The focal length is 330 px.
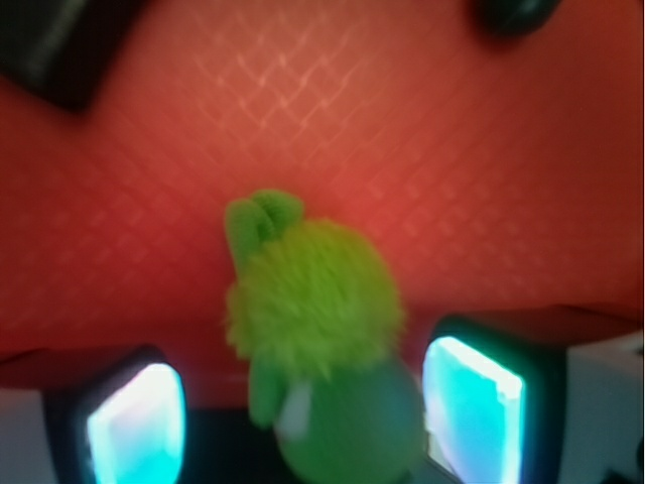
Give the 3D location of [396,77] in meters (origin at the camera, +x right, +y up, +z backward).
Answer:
(0.024, 0.046, -0.088)

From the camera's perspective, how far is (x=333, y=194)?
0.093 metres

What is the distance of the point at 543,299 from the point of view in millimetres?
104

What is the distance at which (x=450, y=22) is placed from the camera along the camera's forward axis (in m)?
0.086

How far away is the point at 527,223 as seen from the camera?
0.325ft

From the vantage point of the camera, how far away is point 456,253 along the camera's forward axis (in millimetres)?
99

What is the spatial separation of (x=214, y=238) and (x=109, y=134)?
3.9 centimetres

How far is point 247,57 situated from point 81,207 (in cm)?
6.0

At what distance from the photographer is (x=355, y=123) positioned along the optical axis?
90 mm

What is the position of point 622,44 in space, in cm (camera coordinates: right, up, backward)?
(10.2, 6.5, -9.1)

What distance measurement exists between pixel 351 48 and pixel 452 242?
6.1 cm

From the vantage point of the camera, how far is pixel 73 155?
85 millimetres

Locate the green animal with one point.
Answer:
(317, 354)

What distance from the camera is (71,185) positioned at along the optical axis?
0.284ft

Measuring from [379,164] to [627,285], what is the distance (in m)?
0.100
